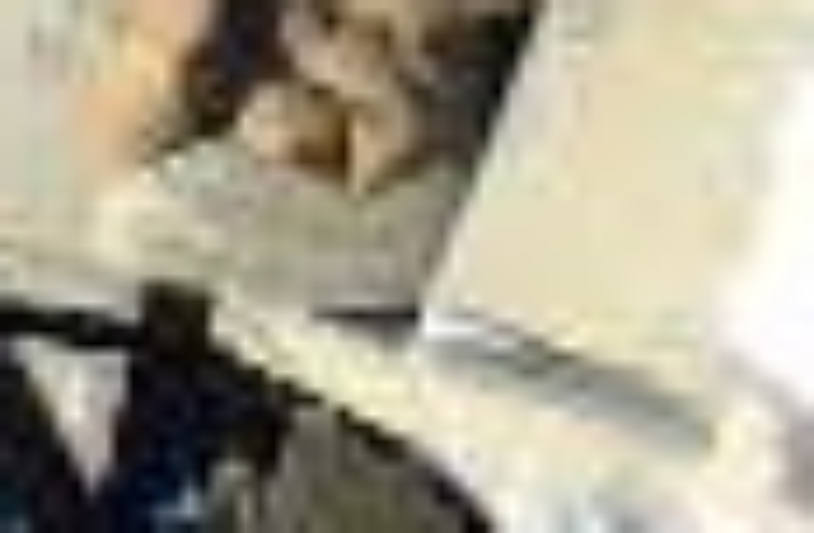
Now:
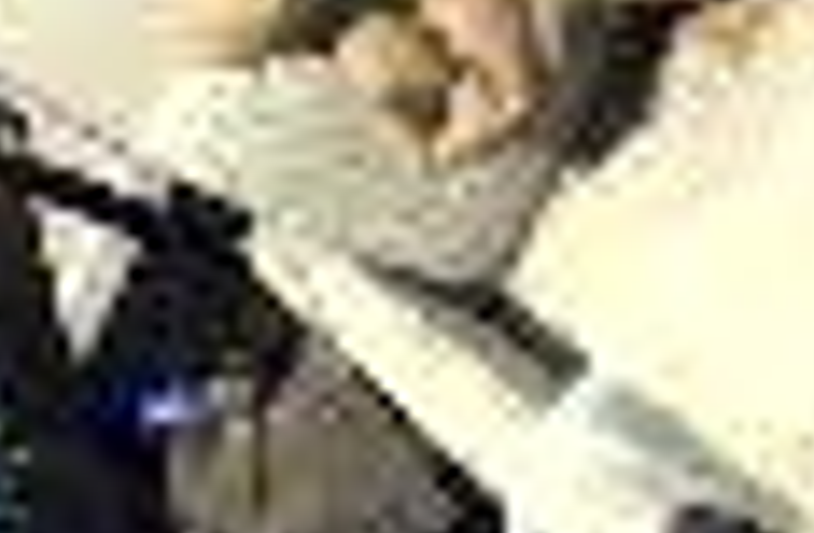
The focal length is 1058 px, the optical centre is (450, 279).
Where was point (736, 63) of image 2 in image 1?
[594, 48]
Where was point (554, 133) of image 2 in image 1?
[449, 148]
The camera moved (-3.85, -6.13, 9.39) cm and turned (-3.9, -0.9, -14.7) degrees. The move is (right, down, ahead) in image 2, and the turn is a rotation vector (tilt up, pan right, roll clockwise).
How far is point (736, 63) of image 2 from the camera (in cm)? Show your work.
Same point in image 1: (594, 48)
Lens distortion: too large to triangulate
Estimated depth: about 96.8 cm
